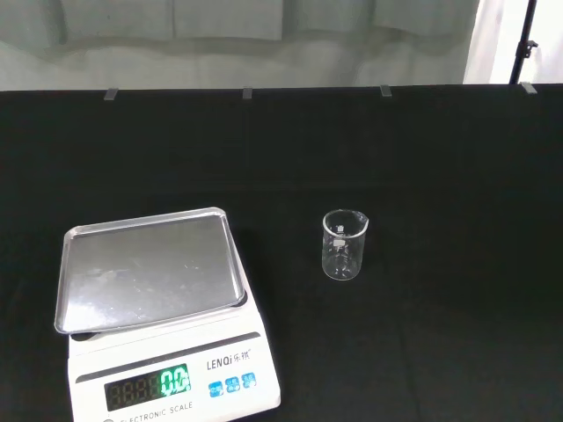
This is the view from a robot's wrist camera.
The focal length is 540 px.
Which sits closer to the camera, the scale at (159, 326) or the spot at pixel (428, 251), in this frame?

That would be the scale at (159, 326).

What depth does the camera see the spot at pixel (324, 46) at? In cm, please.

Close to 135.6 cm.

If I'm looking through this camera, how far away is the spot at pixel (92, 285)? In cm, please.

56.7 cm from the camera.

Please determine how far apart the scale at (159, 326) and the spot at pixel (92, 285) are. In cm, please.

Roughly 9.0 cm.

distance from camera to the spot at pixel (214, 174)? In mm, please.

843 mm or so.

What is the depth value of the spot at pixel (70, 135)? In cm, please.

Estimated at 92.5 cm.

